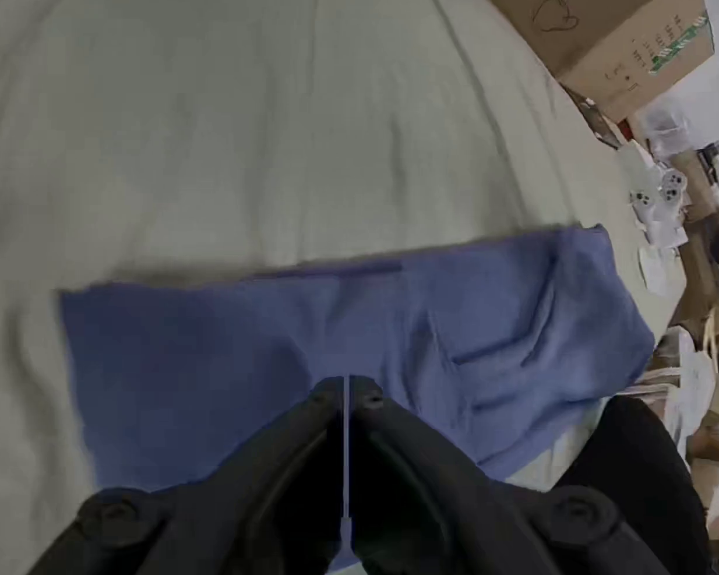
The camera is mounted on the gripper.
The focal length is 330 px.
Input: Could you tell me how far apart the spot at pixel (398, 48) and the spot at pixel (164, 346) really are in millimeters? Leave out the unit.
Output: 323
Input: What's the distance from my viewpoint to the spot at pixel (585, 207) in millimeters? Leave out the unit.
Output: 372
Input: Using depth, how far is the spot at pixel (296, 213) from the spot at pixel (157, 465) in millimeters? Leave out the unit.
Output: 140
Input: Checking: how far is the spot at pixel (157, 465) from my camera right now in millimeters? Leave out the unit.
Output: 110
